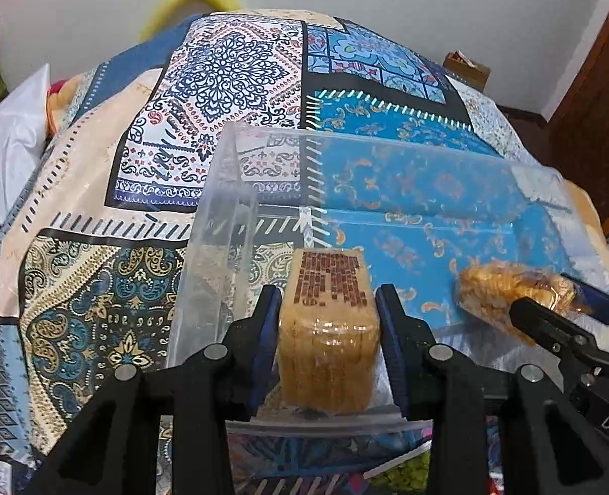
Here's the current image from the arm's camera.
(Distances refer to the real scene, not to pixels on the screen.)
The distance from the spot at pixel (x=263, y=40) to the spot at pixel (x=553, y=232) is 39 cm.
From the spot at pixel (x=404, y=400) to the spot at pixel (x=362, y=257) it is 9 cm.
From the lens, the spot at pixel (x=362, y=257) is about 15 cm away.
Comparing how far the spot at pixel (x=263, y=40) and the spot at pixel (x=542, y=229) are from the camera, the farther is the spot at pixel (x=263, y=40).
The distance from the camera to the spot at pixel (x=174, y=89) is 26 cm.
Of the two, the spot at pixel (x=553, y=232) and the spot at pixel (x=147, y=292), the one nearest the camera is the spot at pixel (x=147, y=292).
